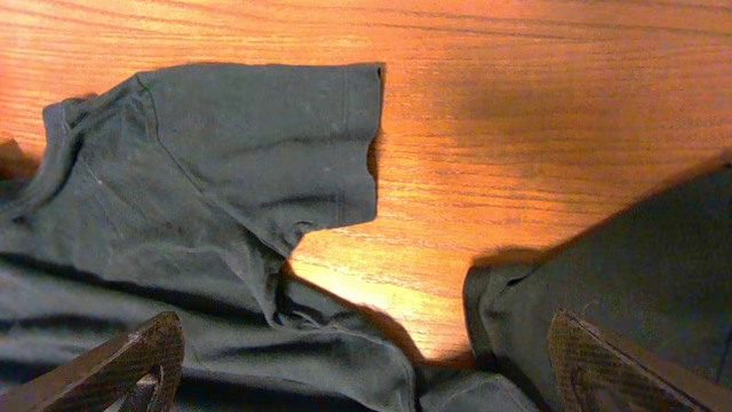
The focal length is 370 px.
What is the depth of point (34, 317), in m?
0.29
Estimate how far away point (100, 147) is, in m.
0.29
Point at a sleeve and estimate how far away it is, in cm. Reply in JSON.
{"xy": [268, 127], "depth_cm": 26.8}
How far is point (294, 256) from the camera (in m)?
0.26
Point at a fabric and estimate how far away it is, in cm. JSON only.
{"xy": [204, 165], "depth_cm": 27.4}
